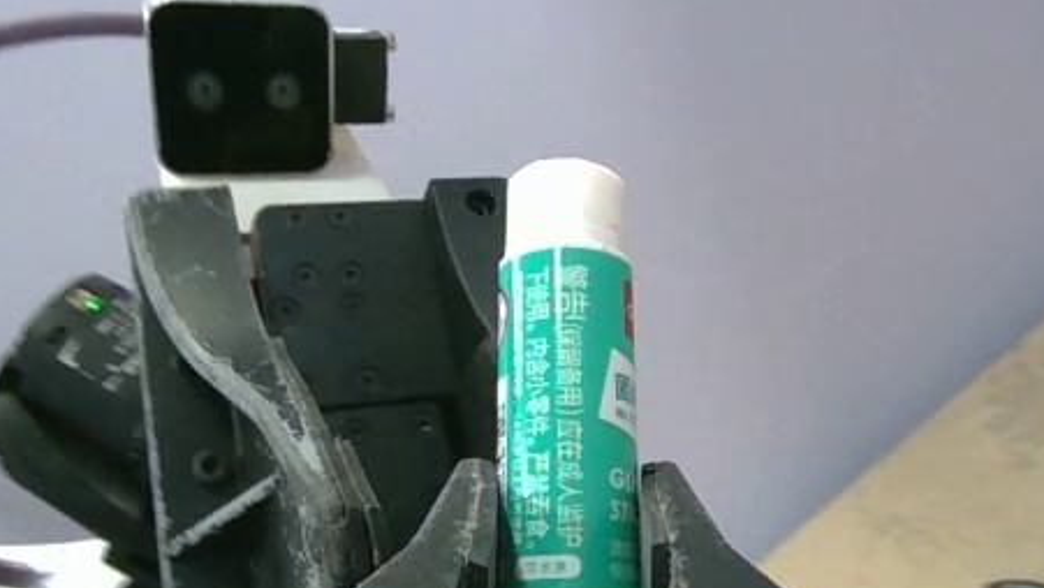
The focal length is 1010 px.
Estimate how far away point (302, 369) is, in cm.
22.3
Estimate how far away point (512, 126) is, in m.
0.68
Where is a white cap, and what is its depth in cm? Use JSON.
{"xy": [568, 195], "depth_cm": 14.4}
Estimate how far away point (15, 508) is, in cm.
70.4
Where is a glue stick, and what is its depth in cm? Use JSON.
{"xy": [568, 431], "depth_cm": 13.1}
